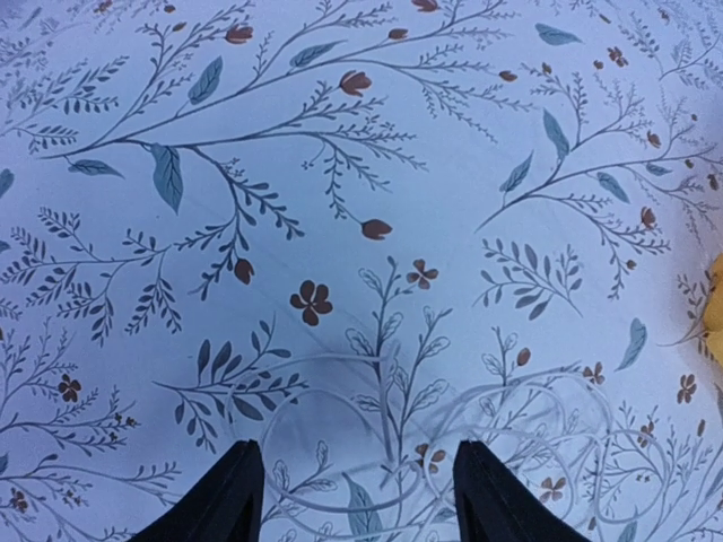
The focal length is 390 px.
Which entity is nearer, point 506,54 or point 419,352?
point 419,352

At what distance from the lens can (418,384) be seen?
0.480 feet

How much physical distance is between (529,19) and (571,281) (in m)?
0.158

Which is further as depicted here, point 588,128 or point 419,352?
point 588,128

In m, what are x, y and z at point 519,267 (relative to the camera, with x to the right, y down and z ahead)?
(0.069, 0.001, 0.155)

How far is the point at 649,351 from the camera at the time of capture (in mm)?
148

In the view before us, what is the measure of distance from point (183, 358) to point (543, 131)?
0.645ft

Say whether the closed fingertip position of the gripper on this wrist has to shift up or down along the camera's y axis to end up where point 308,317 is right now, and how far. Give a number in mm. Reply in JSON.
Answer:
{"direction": "up", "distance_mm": 31}

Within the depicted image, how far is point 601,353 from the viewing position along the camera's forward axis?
0.148m

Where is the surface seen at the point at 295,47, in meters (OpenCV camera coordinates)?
(-0.032, -0.112, 0.175)

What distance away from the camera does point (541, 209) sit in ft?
0.526

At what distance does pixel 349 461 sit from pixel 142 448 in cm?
9.2

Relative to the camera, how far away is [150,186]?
6.33 inches

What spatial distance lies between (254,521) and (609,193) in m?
0.201

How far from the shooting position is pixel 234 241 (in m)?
0.156

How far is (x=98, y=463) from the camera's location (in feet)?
0.447

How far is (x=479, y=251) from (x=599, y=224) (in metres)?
0.066

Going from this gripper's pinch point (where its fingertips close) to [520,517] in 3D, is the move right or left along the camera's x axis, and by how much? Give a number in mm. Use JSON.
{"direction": "right", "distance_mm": 30}

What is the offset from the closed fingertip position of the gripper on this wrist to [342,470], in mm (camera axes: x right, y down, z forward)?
(-6, 30, 46)

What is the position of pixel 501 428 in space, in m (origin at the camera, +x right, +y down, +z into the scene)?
(0.059, 0.068, 0.143)

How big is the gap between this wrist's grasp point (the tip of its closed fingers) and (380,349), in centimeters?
5.9

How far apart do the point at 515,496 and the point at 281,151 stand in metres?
0.154

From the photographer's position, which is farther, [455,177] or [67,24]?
[67,24]

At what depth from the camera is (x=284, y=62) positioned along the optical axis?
0.569 feet

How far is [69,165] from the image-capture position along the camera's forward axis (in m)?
0.163
